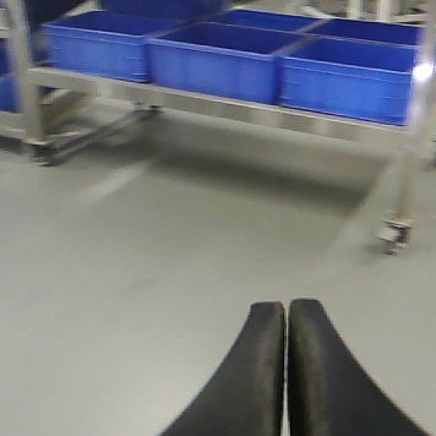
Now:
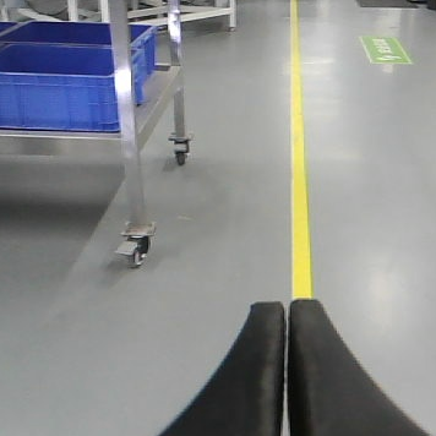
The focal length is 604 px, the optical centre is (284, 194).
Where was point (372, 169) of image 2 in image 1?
out of view
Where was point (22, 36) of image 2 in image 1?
[327, 30]
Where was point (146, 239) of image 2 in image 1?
[406, 230]
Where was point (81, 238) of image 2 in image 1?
[342, 218]
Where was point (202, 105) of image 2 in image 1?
out of view
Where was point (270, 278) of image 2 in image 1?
out of view
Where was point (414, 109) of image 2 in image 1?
out of view
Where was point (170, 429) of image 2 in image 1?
on the gripper
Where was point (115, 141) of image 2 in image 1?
[399, 134]
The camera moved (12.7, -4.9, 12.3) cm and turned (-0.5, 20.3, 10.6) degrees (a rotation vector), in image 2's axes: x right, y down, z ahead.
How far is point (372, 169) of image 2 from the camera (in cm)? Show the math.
In image 1: out of view, so can't triangulate
Depth ≈ 247.8 cm
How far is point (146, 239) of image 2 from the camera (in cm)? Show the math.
In image 1: (406, 230)
Lens distortion: small
Without the rotation = (406, 230) rotated by (0.5, -20.3, -10.6) degrees = (195, 221)
Parallax in x = 195 − 146 = 49 px
Pixels from centre = 195 − 284 = -89 px
Depth = (focal length × move right − pixels from centre × move ahead) / parallax = (604 × 12.7 − (-89) × 12.3) / 49 = (7670.8 − (-1094.7)) / 49 = 8765.5 / 49 = 178.9 cm
